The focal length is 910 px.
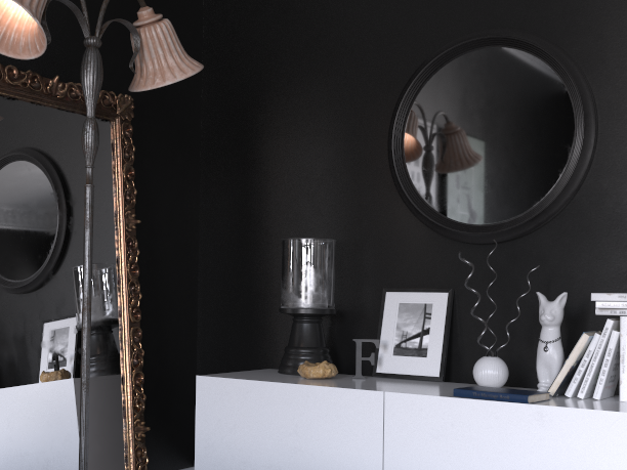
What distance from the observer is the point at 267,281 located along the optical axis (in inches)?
180

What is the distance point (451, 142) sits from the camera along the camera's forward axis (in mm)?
4073

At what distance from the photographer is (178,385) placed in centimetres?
466

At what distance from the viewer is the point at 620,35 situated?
3758mm

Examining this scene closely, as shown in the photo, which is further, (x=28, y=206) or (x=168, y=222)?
(x=168, y=222)

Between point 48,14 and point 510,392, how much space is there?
99.4 inches

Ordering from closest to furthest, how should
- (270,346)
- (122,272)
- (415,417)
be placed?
(415,417), (122,272), (270,346)

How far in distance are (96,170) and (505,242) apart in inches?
72.7

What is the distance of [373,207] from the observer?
14.1ft

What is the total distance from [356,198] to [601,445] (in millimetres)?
1735

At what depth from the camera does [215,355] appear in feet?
15.5

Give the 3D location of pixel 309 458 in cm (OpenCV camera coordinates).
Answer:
(-1, 90, 362)

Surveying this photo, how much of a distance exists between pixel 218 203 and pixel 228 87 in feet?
2.00

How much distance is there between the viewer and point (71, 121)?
13.2 feet

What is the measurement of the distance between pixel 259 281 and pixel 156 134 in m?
0.91

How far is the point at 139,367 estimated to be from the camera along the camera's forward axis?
4.19 meters

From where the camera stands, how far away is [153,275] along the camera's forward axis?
4.52 m

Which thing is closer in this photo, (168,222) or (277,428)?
(277,428)

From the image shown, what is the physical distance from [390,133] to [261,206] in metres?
0.81

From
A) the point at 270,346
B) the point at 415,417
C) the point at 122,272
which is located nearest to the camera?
the point at 415,417

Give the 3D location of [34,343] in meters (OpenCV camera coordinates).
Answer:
(-1.16, 0.45, 3.70)

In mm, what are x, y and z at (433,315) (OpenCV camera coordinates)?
(526, 357, 4040)

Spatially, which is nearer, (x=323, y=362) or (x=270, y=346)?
(x=323, y=362)
